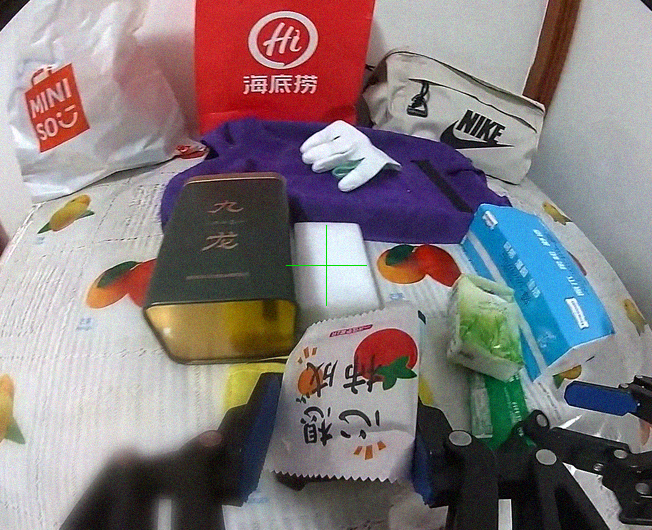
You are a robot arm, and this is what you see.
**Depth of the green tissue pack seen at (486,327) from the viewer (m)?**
I'd say 0.172 metres.

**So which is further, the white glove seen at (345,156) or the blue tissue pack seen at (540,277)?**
The white glove is the farther one.

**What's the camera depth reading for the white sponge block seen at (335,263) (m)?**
0.199 metres or so.

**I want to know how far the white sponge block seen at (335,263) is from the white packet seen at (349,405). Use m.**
I'd say 0.118 metres.

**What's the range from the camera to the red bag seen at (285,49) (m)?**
Around 0.309 metres.

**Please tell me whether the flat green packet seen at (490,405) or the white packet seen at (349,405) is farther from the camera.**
The flat green packet, I'd say.

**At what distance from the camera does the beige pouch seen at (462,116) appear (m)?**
Approximately 0.393 metres.

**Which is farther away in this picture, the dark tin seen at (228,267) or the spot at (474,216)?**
The more distant is the spot at (474,216).

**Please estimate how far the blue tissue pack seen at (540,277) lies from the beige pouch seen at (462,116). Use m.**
My estimate is 0.323 metres.

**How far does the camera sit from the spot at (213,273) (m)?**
Its depth is about 0.138 metres.

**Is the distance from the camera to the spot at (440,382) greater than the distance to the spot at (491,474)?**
Yes

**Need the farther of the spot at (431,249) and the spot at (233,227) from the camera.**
The spot at (431,249) sits farther back.

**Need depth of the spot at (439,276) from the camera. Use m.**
That's 0.249 metres.

